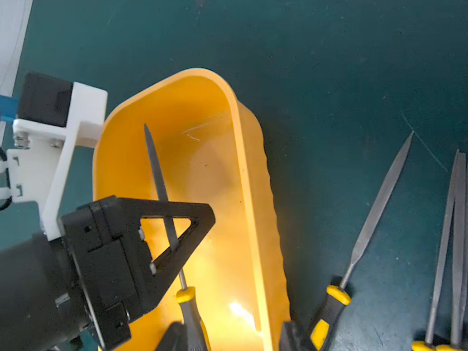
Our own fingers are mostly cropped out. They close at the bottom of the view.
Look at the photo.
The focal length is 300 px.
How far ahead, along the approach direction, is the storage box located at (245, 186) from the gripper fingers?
4.6 in
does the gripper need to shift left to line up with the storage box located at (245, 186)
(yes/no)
No
